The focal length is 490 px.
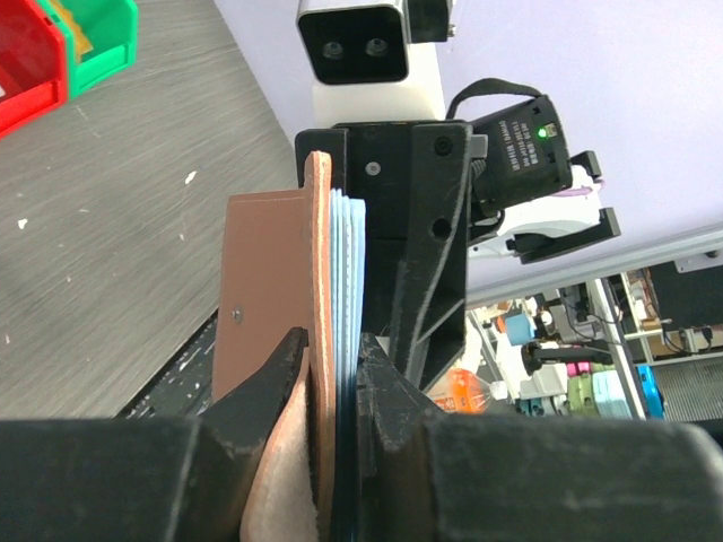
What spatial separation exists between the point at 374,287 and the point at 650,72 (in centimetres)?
69.4

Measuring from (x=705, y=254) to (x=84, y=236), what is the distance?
39.38 inches

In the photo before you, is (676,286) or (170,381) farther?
(676,286)

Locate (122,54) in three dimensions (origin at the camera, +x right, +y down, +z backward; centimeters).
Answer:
(-26.5, -24.0, -52.5)

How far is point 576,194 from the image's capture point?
1.512 feet

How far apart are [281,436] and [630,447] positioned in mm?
47

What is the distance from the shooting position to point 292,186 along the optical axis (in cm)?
83.6

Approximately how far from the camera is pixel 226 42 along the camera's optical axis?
0.78 meters

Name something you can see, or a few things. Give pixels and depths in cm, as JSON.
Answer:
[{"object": "leather cover", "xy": [272, 271], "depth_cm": 18.0}]

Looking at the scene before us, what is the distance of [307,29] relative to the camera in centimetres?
18.7

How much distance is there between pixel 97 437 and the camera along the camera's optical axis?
0.03 m

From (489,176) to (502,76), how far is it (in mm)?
544

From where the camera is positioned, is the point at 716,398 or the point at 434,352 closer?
the point at 434,352

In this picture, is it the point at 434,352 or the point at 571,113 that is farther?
the point at 571,113

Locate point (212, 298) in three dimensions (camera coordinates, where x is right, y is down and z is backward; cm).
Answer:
(-18.5, 3.4, -59.8)

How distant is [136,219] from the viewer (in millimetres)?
528

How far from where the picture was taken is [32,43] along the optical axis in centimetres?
41.8

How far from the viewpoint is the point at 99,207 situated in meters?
0.49
